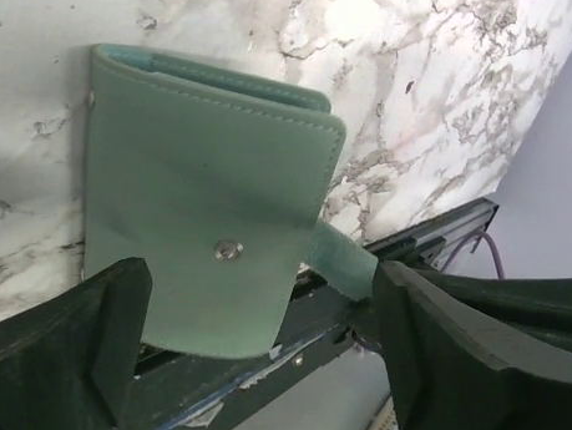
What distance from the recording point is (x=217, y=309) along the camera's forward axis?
0.594 ft

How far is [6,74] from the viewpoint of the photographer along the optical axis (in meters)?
0.13

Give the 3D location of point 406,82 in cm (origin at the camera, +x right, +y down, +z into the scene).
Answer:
(7.9, -8.6, 31.9)

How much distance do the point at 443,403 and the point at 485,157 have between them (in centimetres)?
55.1

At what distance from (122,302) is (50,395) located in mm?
40

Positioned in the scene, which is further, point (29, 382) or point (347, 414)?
point (347, 414)

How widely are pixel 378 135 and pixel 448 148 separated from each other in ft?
0.53

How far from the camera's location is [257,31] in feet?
0.64

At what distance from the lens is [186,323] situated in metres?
0.18

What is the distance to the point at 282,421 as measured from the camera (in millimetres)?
503

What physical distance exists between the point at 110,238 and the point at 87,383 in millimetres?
78

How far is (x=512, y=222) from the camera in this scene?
0.76 meters

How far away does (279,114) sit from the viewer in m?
0.14

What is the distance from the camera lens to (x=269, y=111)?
0.455ft

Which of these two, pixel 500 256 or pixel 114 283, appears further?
pixel 500 256

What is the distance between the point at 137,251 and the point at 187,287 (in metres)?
0.02

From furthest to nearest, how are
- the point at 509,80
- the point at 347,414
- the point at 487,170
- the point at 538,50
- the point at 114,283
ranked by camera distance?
the point at 347,414 > the point at 487,170 > the point at 538,50 > the point at 509,80 > the point at 114,283

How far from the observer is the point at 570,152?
69.3cm

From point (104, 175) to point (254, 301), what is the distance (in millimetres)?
69

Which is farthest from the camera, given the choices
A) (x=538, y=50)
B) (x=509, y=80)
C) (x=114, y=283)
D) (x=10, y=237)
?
(x=538, y=50)

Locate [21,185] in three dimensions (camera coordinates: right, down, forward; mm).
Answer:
(-83, -9, 151)

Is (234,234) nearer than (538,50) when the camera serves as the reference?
Yes

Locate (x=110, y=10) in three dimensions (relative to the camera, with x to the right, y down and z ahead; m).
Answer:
(-0.052, -0.061, 0.144)
